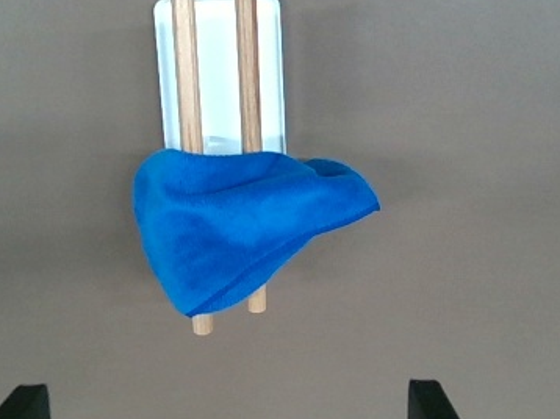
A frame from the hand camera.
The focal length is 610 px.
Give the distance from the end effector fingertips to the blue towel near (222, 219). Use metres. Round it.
0.25 metres.
